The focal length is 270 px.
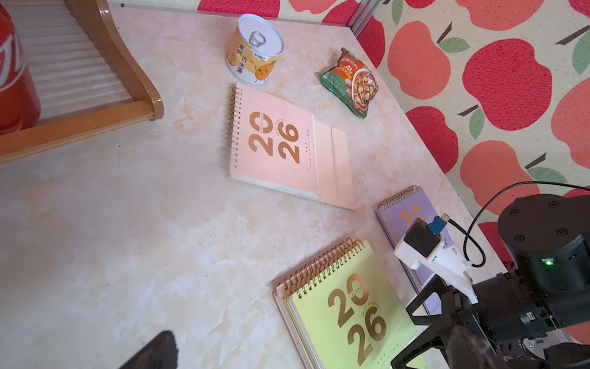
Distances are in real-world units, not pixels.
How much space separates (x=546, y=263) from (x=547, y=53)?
0.52 metres

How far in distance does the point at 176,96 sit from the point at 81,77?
0.10 meters

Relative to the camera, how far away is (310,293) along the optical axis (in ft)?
1.01

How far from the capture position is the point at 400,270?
0.43 metres

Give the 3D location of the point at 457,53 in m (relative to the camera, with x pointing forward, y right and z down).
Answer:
(0.609, 0.381, -0.285)

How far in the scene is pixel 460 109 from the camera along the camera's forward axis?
25.02 inches

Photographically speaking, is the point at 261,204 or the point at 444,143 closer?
the point at 261,204

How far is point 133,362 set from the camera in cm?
7.9

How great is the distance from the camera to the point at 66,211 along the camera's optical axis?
253 millimetres

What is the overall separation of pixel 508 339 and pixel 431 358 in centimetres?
16.7

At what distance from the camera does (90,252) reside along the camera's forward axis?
24.8cm

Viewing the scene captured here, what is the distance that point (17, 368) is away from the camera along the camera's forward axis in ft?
0.66

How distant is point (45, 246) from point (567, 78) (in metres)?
0.81

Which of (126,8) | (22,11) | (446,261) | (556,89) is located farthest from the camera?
(556,89)

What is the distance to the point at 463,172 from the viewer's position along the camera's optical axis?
67.1 centimetres

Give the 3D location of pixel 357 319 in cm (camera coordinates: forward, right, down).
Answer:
(33.1, 8.0, 16.0)

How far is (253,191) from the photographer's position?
0.36 metres

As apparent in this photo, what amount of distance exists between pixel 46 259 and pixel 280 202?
0.777 feet

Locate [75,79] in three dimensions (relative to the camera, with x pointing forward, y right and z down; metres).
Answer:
(0.306, -0.238, -0.107)

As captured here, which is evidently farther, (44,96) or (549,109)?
(549,109)

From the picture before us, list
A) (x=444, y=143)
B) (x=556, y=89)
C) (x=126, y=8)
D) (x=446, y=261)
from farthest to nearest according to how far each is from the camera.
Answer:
(x=444, y=143) → (x=556, y=89) → (x=126, y=8) → (x=446, y=261)

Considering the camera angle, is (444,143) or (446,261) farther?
(444,143)

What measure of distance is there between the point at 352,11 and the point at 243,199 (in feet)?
2.08
